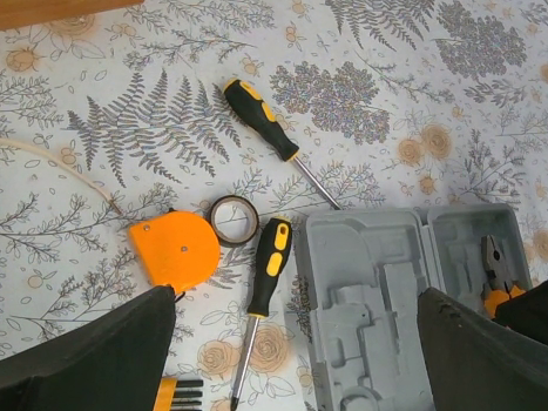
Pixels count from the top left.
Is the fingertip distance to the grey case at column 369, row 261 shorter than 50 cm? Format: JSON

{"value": true}

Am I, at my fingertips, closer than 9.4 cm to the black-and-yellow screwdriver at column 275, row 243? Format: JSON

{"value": false}

